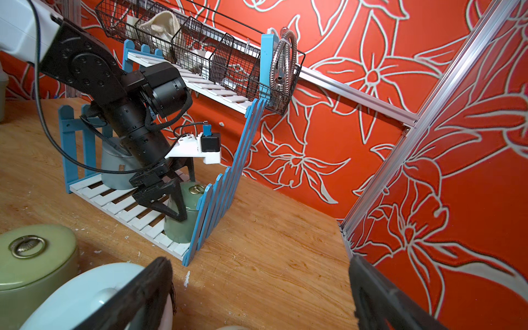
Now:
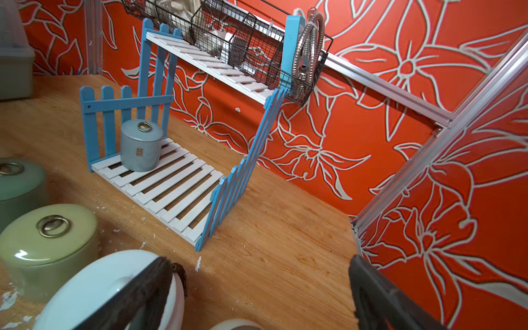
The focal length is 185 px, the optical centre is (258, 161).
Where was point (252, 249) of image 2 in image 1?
[242, 259]
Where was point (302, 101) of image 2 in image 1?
[282, 111]
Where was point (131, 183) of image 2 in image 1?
[113, 201]
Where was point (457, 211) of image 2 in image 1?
[431, 202]
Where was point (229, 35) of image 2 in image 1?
[209, 53]
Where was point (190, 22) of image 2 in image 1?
[170, 42]
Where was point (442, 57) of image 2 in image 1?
[401, 66]
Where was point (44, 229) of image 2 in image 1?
[18, 250]
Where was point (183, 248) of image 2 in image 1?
hidden
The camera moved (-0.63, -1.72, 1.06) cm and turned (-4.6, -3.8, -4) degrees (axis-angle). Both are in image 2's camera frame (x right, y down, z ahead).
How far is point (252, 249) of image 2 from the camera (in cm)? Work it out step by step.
In image 1: (242, 259)
Lens distortion: small, but non-square pixels can throw off triangulation
Depth by eye ~ 40.9 cm
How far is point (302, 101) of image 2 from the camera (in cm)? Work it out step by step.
In image 1: (282, 111)
Lens distortion: small
Without the rotation = (282, 111) rotated by (4.6, 3.8, 4) degrees = (299, 96)
Shift in y = 96 - 101 = -5 px, too small to triangulate
Depth by eye ~ 46.2 cm
